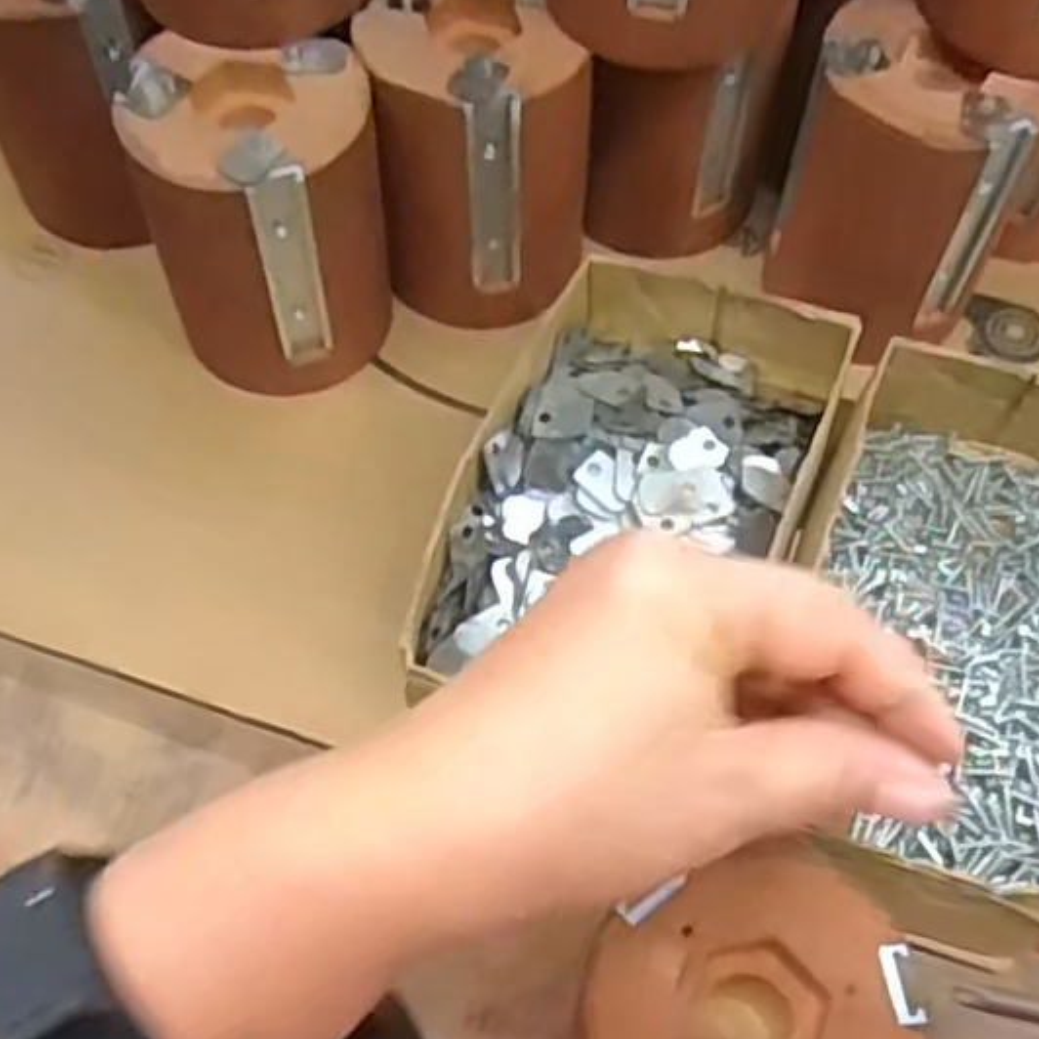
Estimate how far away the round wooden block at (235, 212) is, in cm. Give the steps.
Opposite edges: (256, 49), (258, 395)
True size ≈ 11.9 cm
Size in pixels = √((258 − 256)² + (395 − 49)²) = 346 px
Focal length ≈ 1210 px
Depth = focal length × true size ÷ size in pixels = 1210 × 11.9 ÷ 346 = 41.6 cm
